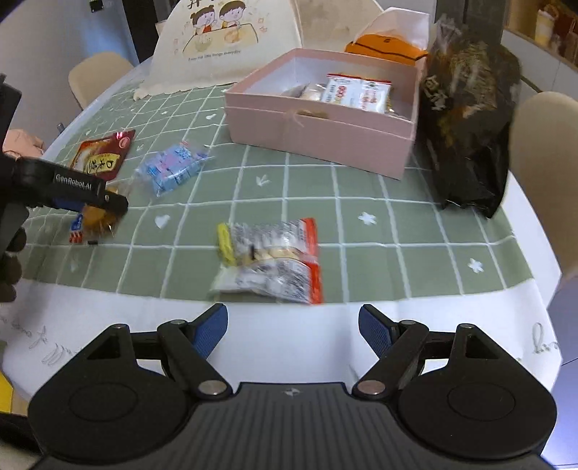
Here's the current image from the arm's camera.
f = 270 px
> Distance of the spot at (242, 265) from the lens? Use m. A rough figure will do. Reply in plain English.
The estimated depth of the spot at (242, 265) from the camera is 0.20 m.
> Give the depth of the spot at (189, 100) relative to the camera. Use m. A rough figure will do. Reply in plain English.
In camera coordinates, the spot at (189, 100) has a depth of 0.39 m.
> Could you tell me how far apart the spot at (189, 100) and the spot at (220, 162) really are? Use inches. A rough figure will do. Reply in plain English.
In the real scene, the spot at (189, 100) and the spot at (220, 162) are separated by 9 in, point to point.
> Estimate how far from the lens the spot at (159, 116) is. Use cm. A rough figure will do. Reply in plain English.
Looking through the camera, the spot at (159, 116) is about 37 cm away.
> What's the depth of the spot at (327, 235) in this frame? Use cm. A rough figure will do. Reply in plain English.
The spot at (327, 235) sits 22 cm from the camera.
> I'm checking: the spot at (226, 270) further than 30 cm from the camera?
No
